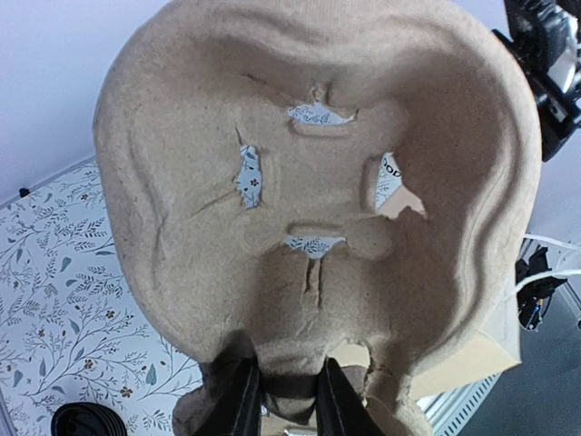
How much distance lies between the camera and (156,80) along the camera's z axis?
60mm

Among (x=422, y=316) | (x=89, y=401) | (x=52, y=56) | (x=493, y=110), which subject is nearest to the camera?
(x=493, y=110)

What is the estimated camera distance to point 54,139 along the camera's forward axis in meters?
0.49

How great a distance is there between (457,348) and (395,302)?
24mm

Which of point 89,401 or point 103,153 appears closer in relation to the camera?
point 103,153

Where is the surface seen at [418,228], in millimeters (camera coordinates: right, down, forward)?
(38, 4, 85)

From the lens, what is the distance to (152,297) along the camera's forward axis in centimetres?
7.7

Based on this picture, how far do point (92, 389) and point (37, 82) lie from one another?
1.707ft

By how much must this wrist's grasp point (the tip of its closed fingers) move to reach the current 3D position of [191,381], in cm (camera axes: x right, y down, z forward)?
(-14.3, 19.4, 30.1)

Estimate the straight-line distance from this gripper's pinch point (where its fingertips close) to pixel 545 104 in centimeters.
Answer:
23.7

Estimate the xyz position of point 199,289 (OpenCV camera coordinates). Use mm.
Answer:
(-26, 22, 88)

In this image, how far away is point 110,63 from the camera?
18.36 inches

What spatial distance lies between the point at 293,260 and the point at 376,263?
0.03 meters

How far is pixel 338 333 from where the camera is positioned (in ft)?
0.29

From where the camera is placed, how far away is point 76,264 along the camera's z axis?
0.45 m

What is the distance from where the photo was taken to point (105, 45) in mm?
434

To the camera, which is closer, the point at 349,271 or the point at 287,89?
the point at 287,89

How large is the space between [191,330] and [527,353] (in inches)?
28.46

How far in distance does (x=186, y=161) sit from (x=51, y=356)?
0.52 meters

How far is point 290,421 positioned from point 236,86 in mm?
107

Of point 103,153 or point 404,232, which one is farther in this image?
point 404,232

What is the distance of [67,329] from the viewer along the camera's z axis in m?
0.39

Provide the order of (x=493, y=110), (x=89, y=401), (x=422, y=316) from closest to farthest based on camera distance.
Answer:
1. (x=493, y=110)
2. (x=422, y=316)
3. (x=89, y=401)

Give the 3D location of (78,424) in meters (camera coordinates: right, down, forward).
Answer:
(-0.272, 0.274, 0.272)

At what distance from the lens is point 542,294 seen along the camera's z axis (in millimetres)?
453

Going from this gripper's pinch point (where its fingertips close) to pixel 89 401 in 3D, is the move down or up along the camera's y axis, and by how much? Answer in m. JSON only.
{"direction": "down", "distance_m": 0.231}

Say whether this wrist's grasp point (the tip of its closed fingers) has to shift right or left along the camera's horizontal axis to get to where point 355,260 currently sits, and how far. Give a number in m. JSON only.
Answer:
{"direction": "right", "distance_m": 0.022}
